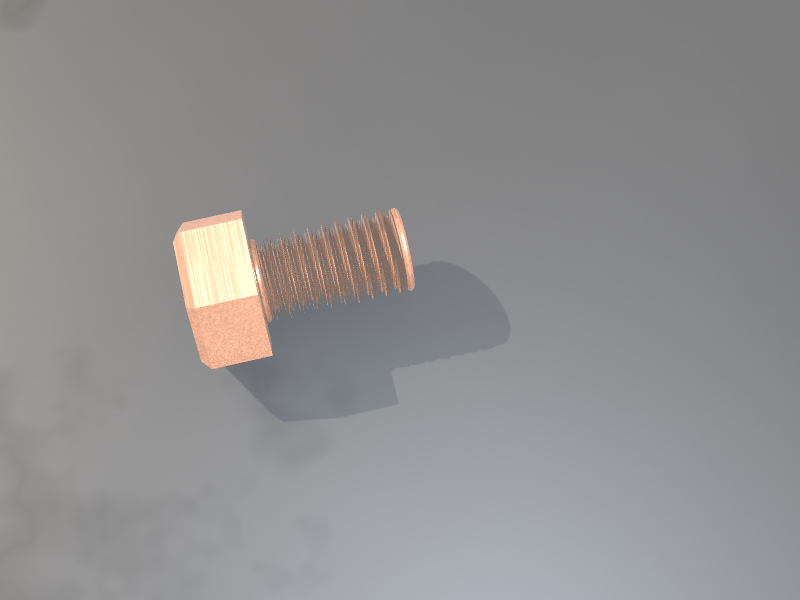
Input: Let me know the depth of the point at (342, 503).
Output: 329 millimetres.
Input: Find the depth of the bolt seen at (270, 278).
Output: 324 millimetres.
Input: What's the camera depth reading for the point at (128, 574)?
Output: 324 millimetres.
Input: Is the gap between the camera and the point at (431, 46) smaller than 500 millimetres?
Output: Yes.
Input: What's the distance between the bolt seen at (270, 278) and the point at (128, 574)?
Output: 73 millimetres.
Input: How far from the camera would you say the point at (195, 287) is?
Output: 313 millimetres.
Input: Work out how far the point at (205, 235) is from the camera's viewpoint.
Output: 317 millimetres.
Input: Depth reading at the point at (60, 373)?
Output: 339 millimetres.
